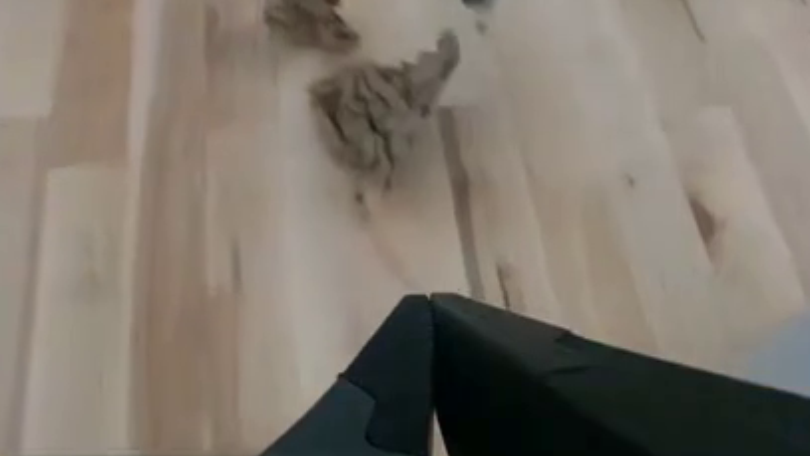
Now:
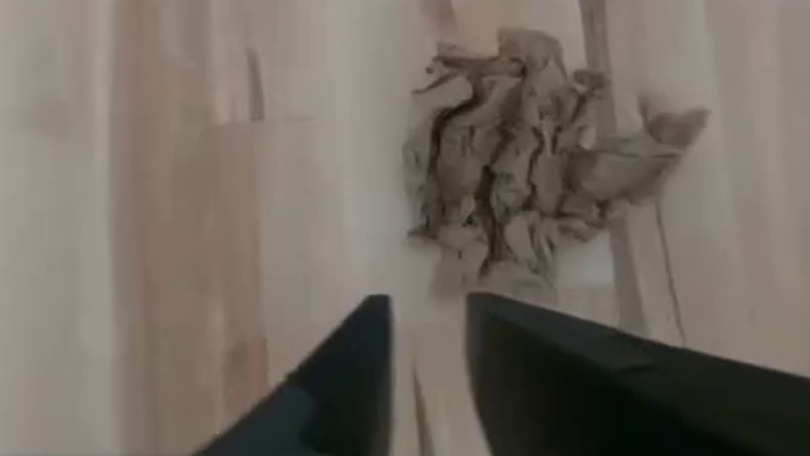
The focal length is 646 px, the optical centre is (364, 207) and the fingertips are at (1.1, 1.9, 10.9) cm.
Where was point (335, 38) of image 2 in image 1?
[291, 234]
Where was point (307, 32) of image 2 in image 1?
[272, 230]
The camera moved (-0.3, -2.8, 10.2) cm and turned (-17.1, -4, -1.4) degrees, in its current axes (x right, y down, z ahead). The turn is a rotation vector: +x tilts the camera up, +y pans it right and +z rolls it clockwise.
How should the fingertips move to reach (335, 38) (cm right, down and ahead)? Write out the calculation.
In image 1: (291, 234)
Lens distortion: small
With the camera's turn undone = (291, 234) rotated by (17.1, 4, 1.4) degrees = (337, 36)
Disparity in x = 337 - 335 = 2 px, too small to triangulate
Depth ≈ 23.3 cm
Right of the camera = (x - centre x) · depth / focal length = (335 - 364) · 23.3 / 646 = -1.0 cm
Down from the camera = (y - centre y) · depth / focal length = (38 - 207) · 23.3 / 646 = -6.1 cm
From the fingertips = (right, down, depth) - fingertips = (-1.0, -6.1, 23.3) - (1.1, 1.9, 10.9) = (-2.1, -8.0, 12.4) cm
If I closed now, would that point be between the fingertips? no
